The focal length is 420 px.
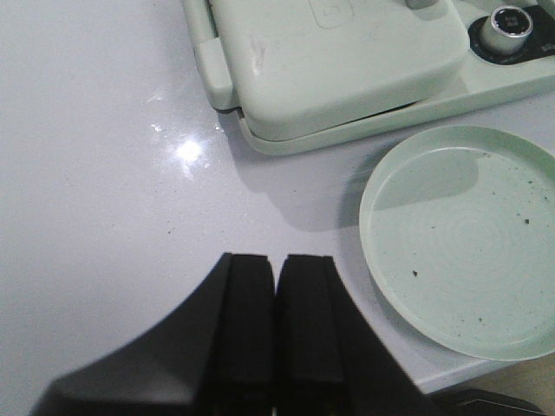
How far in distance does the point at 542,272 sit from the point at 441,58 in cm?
18.1

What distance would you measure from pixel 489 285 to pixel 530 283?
0.031 m

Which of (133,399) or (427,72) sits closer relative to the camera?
(133,399)

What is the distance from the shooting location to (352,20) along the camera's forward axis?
0.306 metres

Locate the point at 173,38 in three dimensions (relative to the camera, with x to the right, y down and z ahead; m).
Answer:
(-0.107, -0.153, 0.435)

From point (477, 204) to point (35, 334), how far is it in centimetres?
36.1

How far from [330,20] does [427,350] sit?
0.820 feet

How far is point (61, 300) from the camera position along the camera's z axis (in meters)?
0.334

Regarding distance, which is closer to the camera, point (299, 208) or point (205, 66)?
point (205, 66)

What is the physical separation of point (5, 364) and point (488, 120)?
440 millimetres

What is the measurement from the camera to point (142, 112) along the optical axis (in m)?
0.401

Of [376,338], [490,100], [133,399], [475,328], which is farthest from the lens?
[490,100]

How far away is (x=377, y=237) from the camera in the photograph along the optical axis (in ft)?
1.118

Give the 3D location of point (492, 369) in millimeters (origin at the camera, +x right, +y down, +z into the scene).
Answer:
(155, 131, 310)

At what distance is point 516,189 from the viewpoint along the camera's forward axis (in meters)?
0.354

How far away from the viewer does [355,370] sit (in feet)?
0.239

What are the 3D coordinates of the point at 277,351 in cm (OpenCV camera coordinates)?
(0.0, 3.1, 8.1)

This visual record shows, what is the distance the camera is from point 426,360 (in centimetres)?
31.1

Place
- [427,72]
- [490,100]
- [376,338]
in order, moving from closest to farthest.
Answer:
[376,338] → [427,72] → [490,100]

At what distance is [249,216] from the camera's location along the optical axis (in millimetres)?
357

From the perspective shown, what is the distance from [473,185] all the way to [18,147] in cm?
40.1

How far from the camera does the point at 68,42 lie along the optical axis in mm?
437

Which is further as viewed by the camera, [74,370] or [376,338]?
[74,370]
